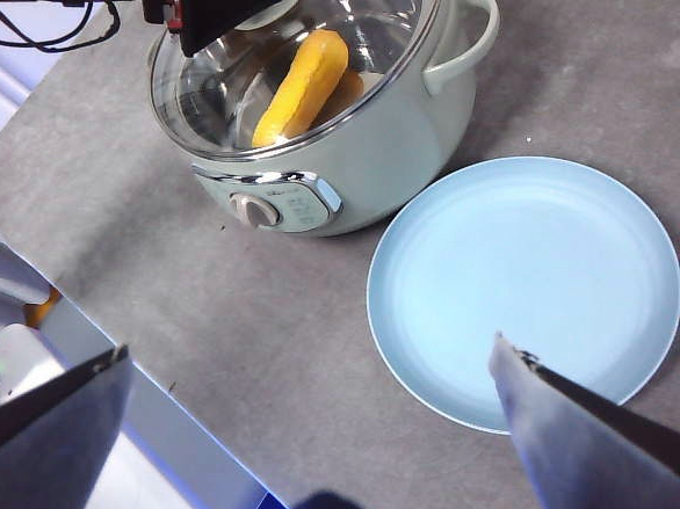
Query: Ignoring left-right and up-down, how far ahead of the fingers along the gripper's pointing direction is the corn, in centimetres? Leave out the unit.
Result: 34.3
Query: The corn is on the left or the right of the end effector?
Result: left
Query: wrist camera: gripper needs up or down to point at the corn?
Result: up
